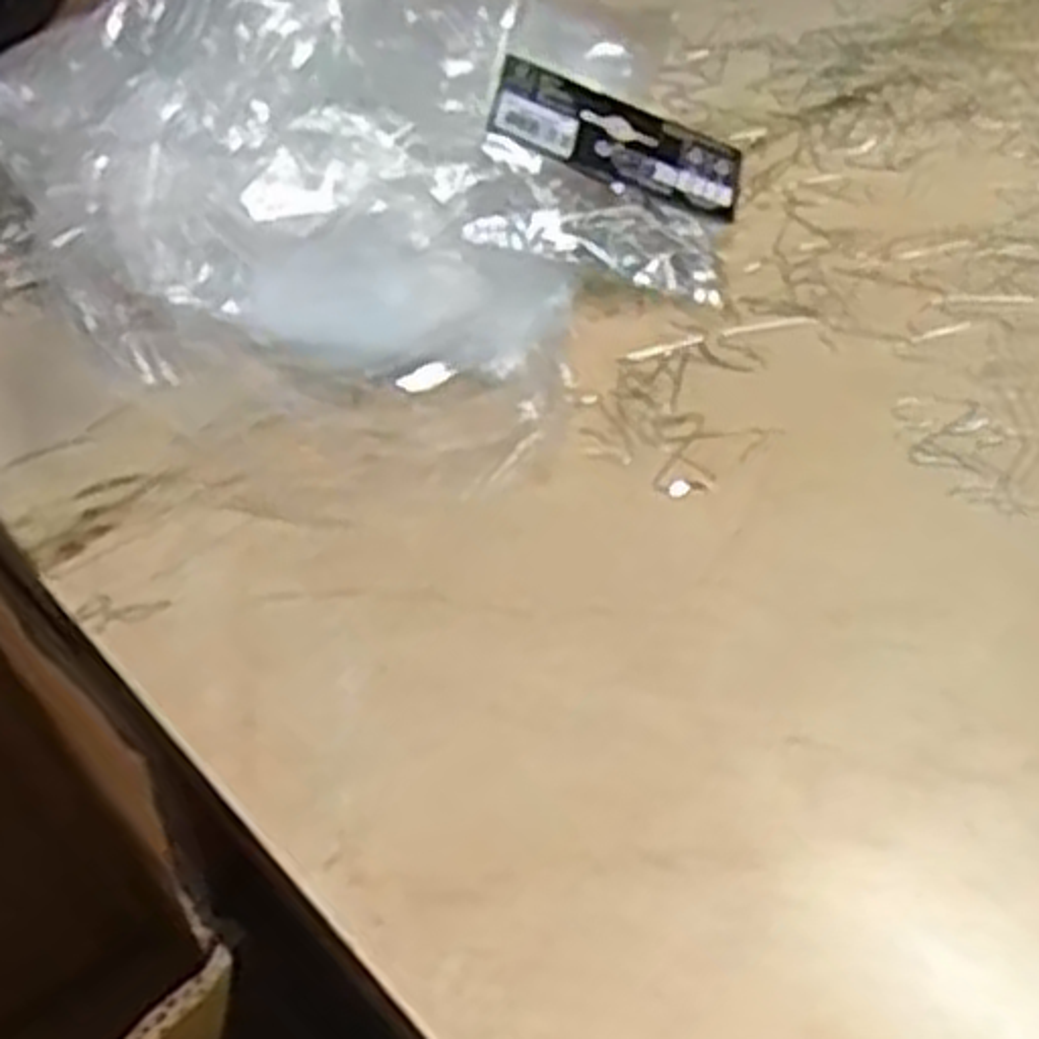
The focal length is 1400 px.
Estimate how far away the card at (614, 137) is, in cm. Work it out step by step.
Edge pixels: (495, 92), (738, 194)
Actual size ≈ 10.2 cm
Apparent size = sqrt((738 - 495)^2 + (194 - 92)^2) = 264 px
Depth = focal length * actual size / apparent size = 1400 * 10.2 / 264 = 54.1 cm
